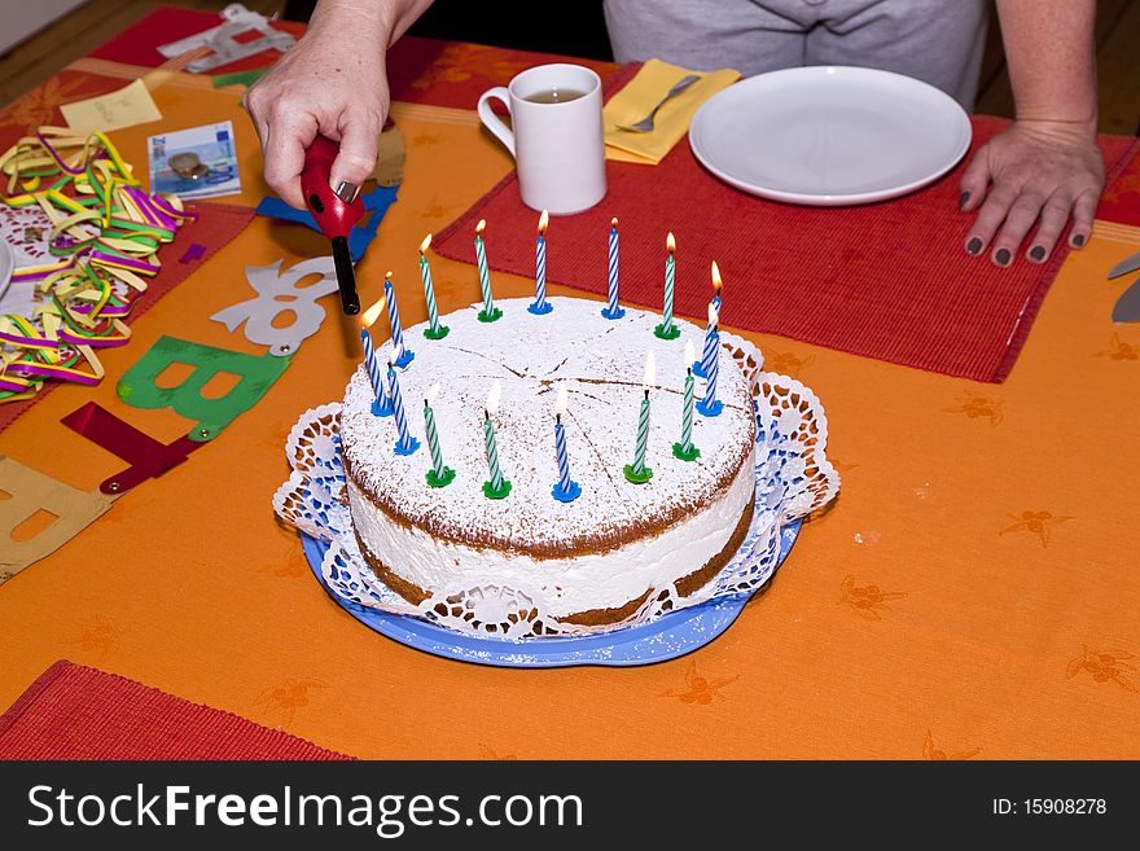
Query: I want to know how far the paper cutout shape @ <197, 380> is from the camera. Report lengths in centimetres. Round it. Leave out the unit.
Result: 129
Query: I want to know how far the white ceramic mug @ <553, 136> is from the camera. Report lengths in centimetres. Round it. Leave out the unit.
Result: 138
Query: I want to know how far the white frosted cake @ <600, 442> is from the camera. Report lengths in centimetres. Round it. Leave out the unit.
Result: 108
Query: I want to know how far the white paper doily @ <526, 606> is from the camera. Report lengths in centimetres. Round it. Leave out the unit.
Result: 107
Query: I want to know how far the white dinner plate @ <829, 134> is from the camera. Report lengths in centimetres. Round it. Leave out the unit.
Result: 147
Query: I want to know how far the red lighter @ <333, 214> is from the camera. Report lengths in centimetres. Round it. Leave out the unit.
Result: 124
